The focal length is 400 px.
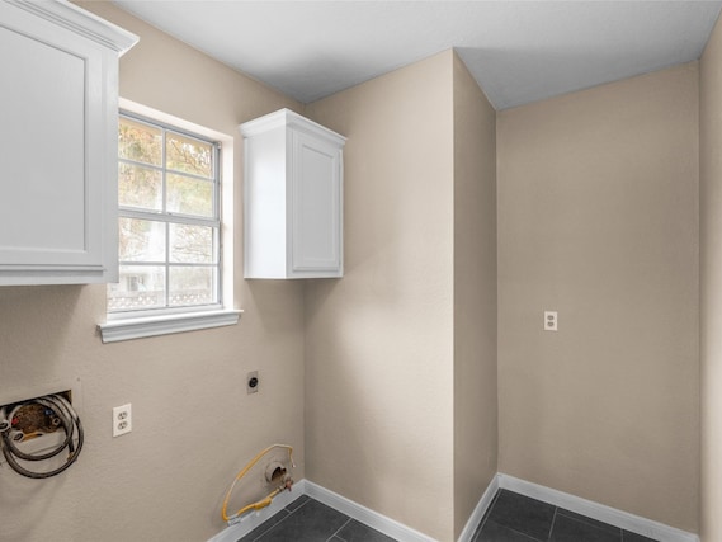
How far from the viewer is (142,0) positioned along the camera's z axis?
153 centimetres

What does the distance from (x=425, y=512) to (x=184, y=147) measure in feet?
7.14

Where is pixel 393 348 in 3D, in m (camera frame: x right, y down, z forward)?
(0.17, 0.41, 2.11)

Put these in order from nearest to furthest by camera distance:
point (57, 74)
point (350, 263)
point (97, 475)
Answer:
point (57, 74), point (97, 475), point (350, 263)

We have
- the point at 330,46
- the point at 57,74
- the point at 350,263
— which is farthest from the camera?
the point at 350,263

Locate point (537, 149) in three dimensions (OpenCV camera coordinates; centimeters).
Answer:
(108, -75, 247)

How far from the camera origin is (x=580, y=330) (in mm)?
2351

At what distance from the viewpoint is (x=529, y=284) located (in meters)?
2.50

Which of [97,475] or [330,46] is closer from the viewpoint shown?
[97,475]

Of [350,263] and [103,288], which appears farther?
[350,263]

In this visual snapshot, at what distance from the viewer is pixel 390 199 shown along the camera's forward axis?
2115 mm

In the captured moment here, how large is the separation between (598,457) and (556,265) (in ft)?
3.63

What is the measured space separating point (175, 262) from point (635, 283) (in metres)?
2.40

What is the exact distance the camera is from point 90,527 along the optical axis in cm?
147

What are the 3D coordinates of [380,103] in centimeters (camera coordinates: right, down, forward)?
(10, -91, 215)

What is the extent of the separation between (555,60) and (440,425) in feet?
6.29

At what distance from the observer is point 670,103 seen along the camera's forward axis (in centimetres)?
212

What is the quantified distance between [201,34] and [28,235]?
1.20 meters

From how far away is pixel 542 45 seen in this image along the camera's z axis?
1.90m

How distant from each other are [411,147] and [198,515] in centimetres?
207

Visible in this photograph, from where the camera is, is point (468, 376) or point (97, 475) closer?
point (97, 475)

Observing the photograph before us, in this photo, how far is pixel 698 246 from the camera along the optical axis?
81.1 inches

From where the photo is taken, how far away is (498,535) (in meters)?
2.12
